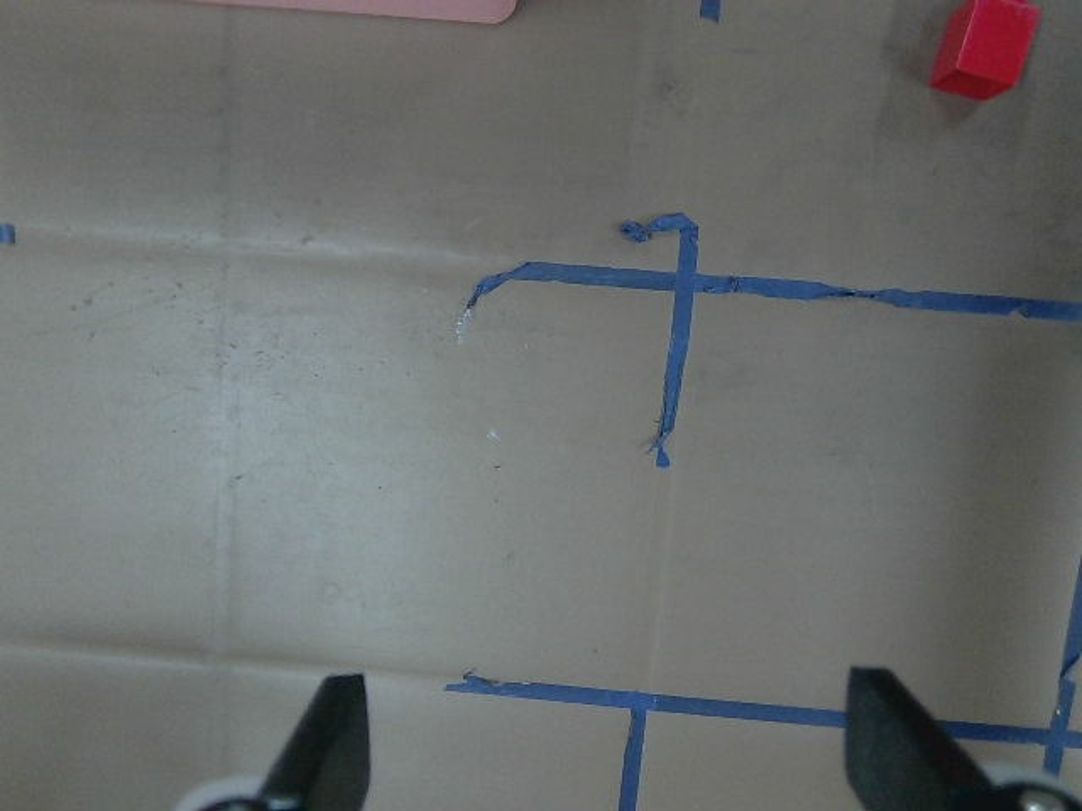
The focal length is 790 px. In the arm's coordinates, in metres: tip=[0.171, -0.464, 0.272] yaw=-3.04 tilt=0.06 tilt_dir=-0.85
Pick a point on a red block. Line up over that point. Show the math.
Red block: pixel (989, 32)
Spot straight below the gripper: (587, 483)
Error right in the image ≈ 0.194 m
Error up in the image ≈ 0.218 m
Image right, in the arm's axes = (cos(yaw), sin(yaw)) = (cos(-3.04), sin(-3.04)) = (-0.995, -0.101)
Image up, in the arm's axes = (-sin(yaw), cos(yaw)) = (0.101, -0.995)
Move = error right × image right + error up × image up = 0.194 × (-0.995, -0.101) + 0.218 × (0.101, -0.995) = (-0.171, -0.237) m
Goal = tip + move = (0.171, -0.464) + (-0.171, -0.237) = (0.000, -0.701) m
Distance to move = √((-0.171)² + (-0.237)²) = 0.292 m
Lined up before moving (within 0.02 m)? 0.292 ≥ 0.02, so no
